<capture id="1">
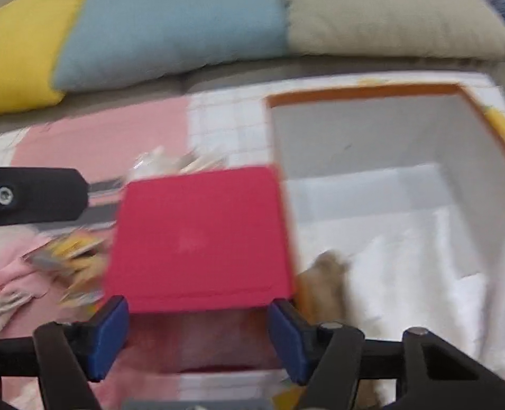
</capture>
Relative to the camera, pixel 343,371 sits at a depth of 7.4 cm.
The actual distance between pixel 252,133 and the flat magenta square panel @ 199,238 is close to 28.7 cm.
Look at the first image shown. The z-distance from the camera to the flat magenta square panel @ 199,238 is 26.0 cm.
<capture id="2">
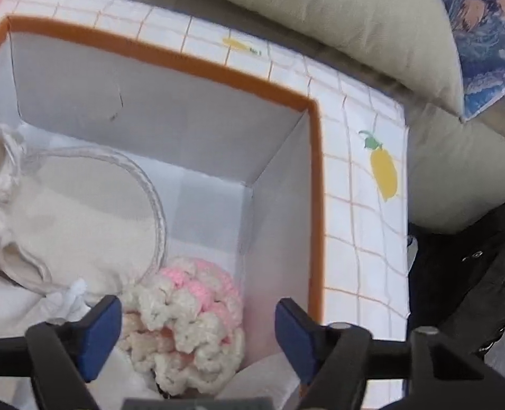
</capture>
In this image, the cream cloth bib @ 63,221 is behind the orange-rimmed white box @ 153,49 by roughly 4.2 cm.
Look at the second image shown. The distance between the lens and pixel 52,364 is 6.8 cm.
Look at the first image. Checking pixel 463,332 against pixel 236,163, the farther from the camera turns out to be pixel 236,163.
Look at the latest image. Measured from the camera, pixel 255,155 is 30.6 cm away.
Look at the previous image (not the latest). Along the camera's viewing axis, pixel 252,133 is 52.0 cm out.
